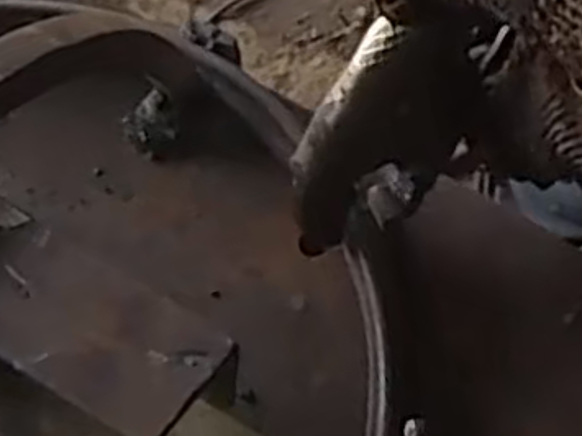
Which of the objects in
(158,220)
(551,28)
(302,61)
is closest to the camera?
(551,28)

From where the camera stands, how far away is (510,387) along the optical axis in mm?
269

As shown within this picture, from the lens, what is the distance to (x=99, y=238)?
0.963 feet

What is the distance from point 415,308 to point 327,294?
0.02 metres

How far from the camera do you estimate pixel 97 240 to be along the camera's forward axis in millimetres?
293

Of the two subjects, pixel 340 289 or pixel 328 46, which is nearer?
pixel 340 289

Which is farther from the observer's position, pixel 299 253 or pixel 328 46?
pixel 328 46

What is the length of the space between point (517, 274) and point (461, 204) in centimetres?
2.4

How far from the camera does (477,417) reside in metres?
0.27

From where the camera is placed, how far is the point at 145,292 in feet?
0.61

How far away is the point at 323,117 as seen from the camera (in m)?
0.23

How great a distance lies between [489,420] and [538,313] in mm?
33

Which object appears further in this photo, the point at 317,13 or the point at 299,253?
the point at 317,13

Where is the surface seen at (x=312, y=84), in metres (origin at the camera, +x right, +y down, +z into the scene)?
(0.025, -0.158, 1.252)

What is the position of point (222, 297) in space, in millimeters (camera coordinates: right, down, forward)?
(-19, 22, 285)

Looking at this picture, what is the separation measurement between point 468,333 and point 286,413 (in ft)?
0.17

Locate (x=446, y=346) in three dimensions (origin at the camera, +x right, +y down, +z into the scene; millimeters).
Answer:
(41, 34, 274)

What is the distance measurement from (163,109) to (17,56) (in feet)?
0.28

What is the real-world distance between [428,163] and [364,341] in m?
0.05

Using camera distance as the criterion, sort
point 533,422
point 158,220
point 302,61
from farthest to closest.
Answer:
point 302,61
point 158,220
point 533,422

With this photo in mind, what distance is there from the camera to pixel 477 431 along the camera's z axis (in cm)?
26.4

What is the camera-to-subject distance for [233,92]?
294mm

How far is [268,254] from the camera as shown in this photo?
28.9 cm
